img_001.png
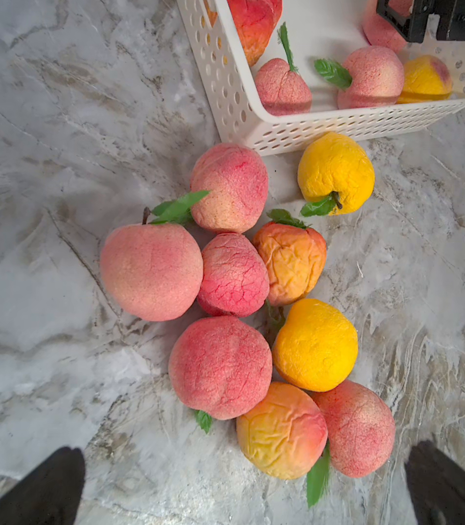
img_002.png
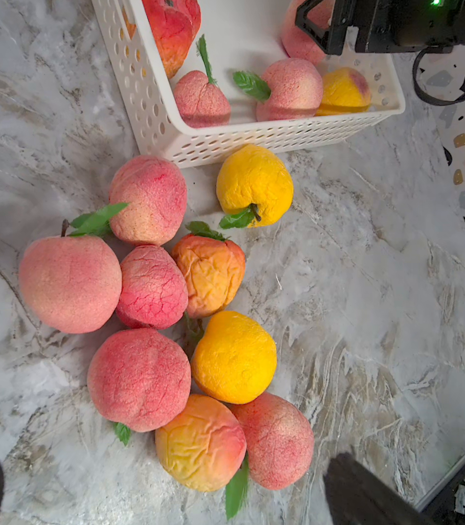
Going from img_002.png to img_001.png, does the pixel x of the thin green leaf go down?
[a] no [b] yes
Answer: [a] no
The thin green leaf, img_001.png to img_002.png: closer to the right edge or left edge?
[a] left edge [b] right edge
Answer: [a] left edge
